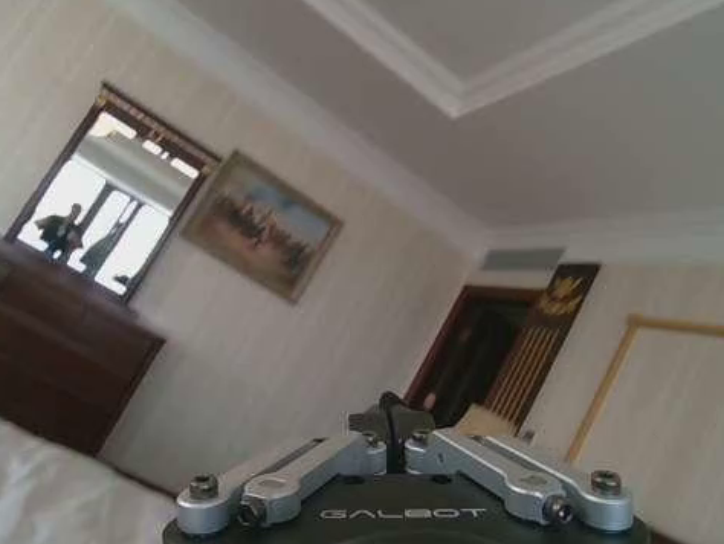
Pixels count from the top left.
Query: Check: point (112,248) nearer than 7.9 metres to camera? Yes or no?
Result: yes
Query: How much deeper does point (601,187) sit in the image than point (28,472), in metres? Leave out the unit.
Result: 1.65
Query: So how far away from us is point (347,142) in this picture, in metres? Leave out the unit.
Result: 3.71
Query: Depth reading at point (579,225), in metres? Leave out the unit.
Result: 3.31
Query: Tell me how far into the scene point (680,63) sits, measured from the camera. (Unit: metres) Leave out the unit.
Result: 1.94
